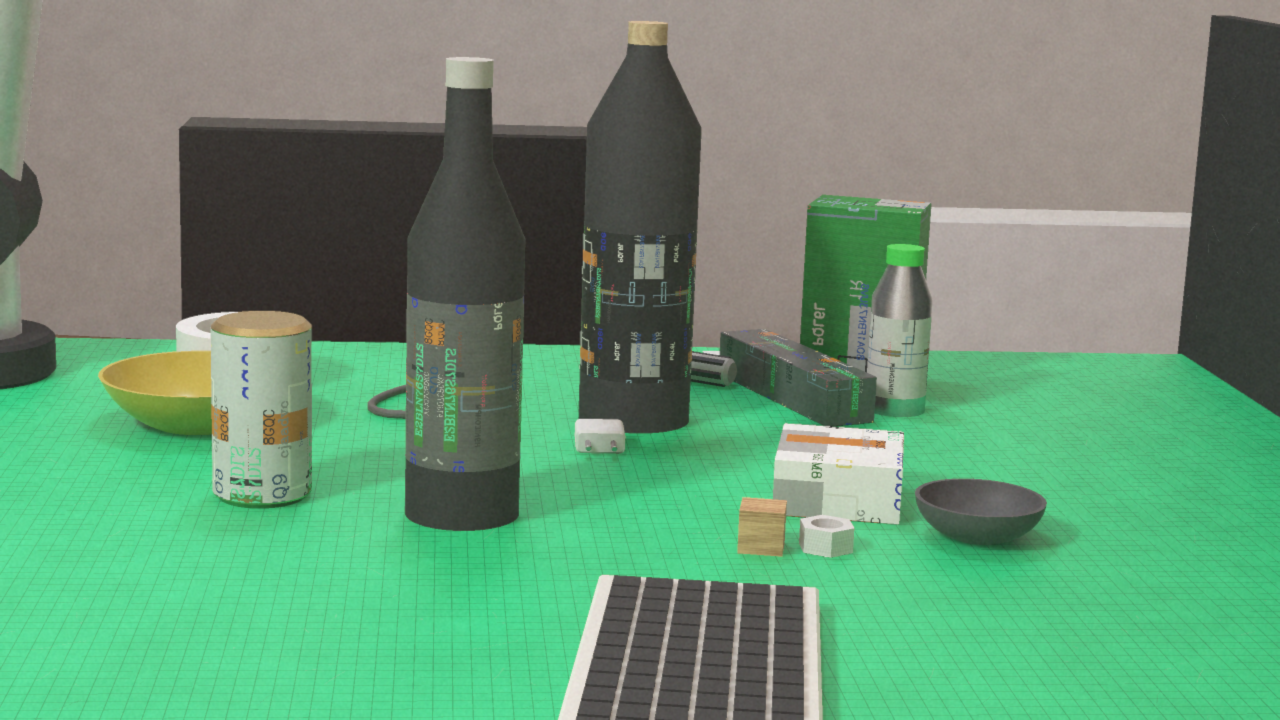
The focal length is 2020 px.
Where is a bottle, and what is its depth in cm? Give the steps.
Pixel: (640, 243)
Edges: (632, 432), (648, 21)
Size in the image = √((648 - 632)² + (432 - 21)²) = 411 px
Actual size ≈ 31.3 cm
Distance from the camera = focal length · actual size / size in the image = 2020 · 31.3 / 411 = 153.8 cm
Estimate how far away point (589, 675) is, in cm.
103.7
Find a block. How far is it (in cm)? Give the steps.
Pixel: (762, 526)
Edges: (759, 554), (763, 499)
Size in the image = √((763 - 759)² + (554 - 499)²) = 55 px
Actual size ≈ 3.6 cm
Distance from the camera = focal length · actual size / size in the image = 2020 · 3.6 / 55 = 132.2 cm
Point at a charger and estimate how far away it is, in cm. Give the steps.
Pixel: (599, 436)
Edges: (575, 436), (624, 436)
Size in the image = 624 - 575 = 49 px
Actual size ≈ 3.6 cm
Distance from the camera = focal length · actual size / size in the image = 2020 · 3.6 / 49 = 148.4 cm
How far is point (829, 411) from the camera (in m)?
1.597
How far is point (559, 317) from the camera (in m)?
3.036
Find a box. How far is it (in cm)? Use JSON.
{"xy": [801, 377], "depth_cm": 162.9}
